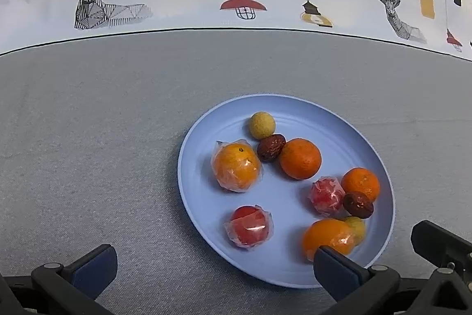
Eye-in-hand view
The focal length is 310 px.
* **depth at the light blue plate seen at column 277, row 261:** 229 millimeters
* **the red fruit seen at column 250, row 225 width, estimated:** 33 millimeters
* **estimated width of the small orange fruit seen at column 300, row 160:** 38 millimeters
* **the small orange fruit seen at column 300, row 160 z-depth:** 262 millimeters
